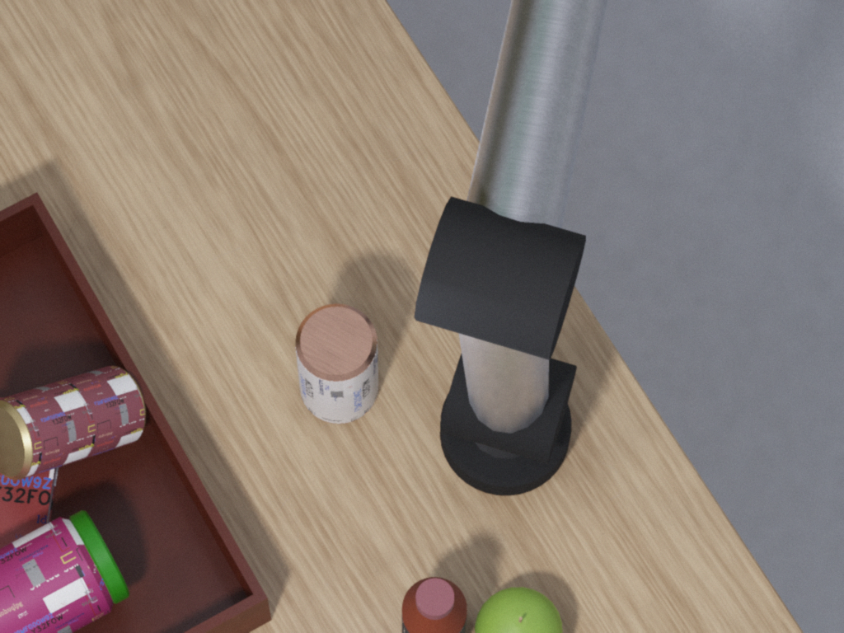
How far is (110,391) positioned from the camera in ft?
7.627

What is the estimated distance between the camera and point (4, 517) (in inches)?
93.09

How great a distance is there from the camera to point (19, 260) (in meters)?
2.462

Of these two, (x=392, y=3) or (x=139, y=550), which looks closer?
(x=139, y=550)

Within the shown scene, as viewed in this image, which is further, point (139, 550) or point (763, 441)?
point (763, 441)

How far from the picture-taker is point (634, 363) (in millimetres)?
3165

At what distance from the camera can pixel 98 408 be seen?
2312mm

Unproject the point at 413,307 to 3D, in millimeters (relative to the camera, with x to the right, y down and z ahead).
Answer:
(-7, -8, 2454)

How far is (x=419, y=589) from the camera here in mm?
2243

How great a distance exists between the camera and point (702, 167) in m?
3.243

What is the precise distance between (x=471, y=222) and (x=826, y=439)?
1.395 meters

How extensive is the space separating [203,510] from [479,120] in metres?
1.029

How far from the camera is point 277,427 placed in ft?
7.930

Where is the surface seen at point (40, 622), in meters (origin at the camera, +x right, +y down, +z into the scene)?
(-0.299, 0.240, 2.263)

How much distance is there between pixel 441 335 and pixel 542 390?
0.914ft

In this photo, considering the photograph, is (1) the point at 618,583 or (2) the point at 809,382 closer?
(1) the point at 618,583

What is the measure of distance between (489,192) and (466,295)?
0.253 ft

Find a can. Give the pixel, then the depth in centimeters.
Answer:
[337, 363], 230.8 centimeters
